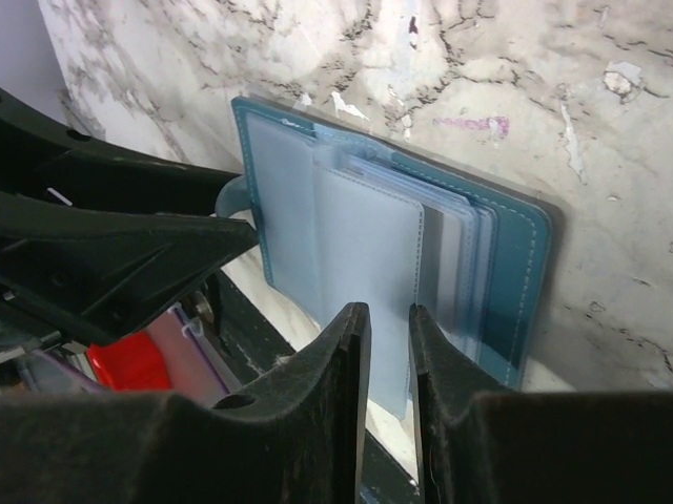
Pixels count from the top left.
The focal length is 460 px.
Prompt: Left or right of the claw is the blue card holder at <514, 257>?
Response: right

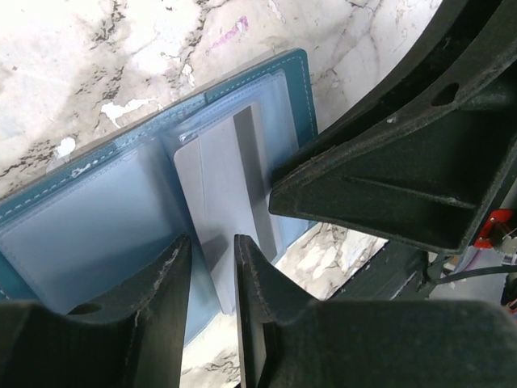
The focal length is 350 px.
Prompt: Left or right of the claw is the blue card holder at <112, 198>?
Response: left

